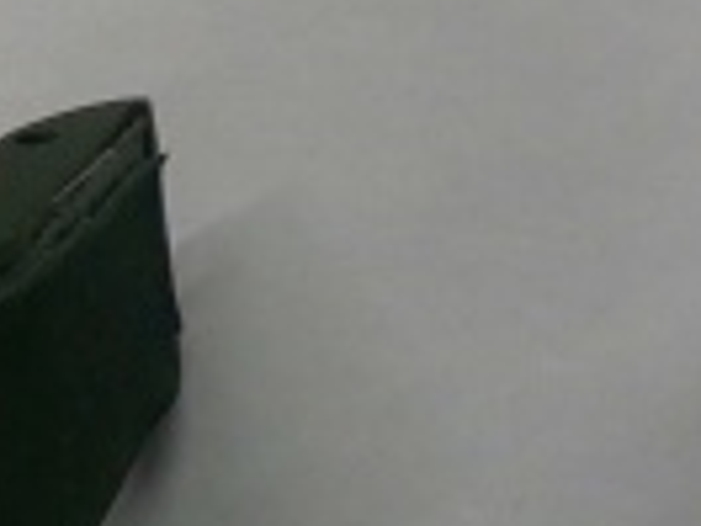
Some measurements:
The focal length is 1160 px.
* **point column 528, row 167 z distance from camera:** 111 mm
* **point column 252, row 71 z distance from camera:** 120 mm
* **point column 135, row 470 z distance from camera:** 105 mm
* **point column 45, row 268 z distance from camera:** 74 mm
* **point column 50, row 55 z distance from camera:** 124 mm
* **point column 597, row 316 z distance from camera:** 104 mm
